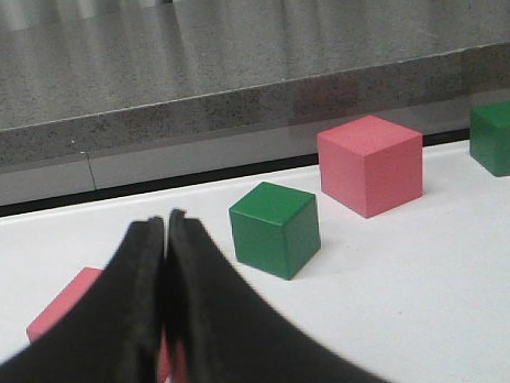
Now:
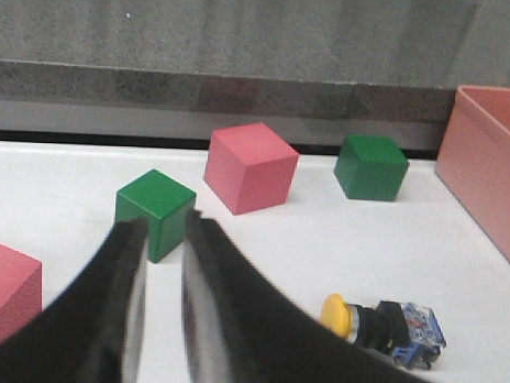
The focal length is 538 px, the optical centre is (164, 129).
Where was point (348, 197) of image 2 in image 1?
[496, 175]
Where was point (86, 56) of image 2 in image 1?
[170, 94]
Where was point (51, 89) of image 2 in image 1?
[143, 134]
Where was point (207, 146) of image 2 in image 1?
[316, 158]
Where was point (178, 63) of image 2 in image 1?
[264, 78]
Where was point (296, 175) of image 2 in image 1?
[425, 164]
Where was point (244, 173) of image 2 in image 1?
[364, 166]
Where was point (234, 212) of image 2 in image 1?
[366, 215]
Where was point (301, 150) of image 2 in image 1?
[424, 140]
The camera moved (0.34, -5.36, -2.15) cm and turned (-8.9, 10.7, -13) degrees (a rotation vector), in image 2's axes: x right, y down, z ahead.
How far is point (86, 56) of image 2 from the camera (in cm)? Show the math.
Same point in image 1: (170, 94)
Lens distortion: small
Without the rotation = (170, 94) rotated by (8.9, -10.7, 13) degrees = (86, -1)
Shift in y = -1 - 56 = -57 px
Pixels from centre = -1 - 129 = -130 px
Depth = (focal length * move down - pixels from centre * move ahead) / shift = (538 * (-5.36) - (-130) * (-2.15)) / (-57) = (-2883.68 - 279.5) / (-57) = -3163.18 / (-57) = 55.5 cm
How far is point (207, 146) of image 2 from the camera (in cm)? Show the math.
Same point in image 1: (316, 158)
Lens distortion: small
Without the rotation = (316, 158) rotated by (8.9, -10.7, 13) degrees = (212, 96)
Shift in y = 96 - 146 = -50 px
Pixels from centre = 96 - 129 = -33 px
Depth = (focal length * move down - pixels from centre * move ahead) / shift = (538 * (-5.36) - (-33) * (-2.15)) / (-50) = (-2883.68 - 70.95) / (-50) = -2954.63 / (-50) = 59.1 cm
